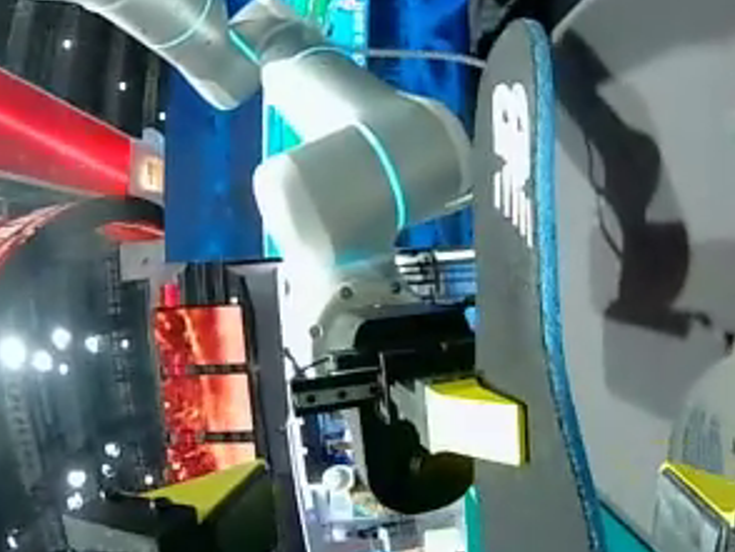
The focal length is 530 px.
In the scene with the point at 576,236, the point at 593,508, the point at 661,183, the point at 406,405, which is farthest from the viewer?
the point at 576,236

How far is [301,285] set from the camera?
418 millimetres

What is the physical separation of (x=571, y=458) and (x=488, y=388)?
0.06 meters

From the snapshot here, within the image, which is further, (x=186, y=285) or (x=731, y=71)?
(x=186, y=285)

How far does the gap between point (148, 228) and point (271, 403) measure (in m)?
2.41

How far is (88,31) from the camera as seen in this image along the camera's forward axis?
492.0 cm

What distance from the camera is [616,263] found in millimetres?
507

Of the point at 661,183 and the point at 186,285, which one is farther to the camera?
the point at 186,285

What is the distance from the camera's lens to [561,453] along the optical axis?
134 mm

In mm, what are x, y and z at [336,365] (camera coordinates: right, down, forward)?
(-15, 41, 245)

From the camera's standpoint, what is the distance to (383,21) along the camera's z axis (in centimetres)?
243.4

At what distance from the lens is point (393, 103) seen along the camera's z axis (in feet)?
1.40

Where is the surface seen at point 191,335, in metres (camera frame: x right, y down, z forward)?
(-2.041, 0.662, 5.822)

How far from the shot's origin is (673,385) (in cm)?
40.2

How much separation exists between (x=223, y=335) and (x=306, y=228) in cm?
571.6

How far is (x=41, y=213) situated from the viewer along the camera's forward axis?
4.49 metres

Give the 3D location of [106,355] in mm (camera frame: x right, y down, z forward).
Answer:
(-3098, 888, 5615)

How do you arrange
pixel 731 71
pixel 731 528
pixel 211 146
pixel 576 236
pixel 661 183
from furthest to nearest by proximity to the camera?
1. pixel 211 146
2. pixel 576 236
3. pixel 661 183
4. pixel 731 71
5. pixel 731 528

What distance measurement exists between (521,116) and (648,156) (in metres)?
0.35

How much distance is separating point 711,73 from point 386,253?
29.9 centimetres

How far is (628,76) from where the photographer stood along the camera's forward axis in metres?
0.45

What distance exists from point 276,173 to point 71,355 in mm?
5653
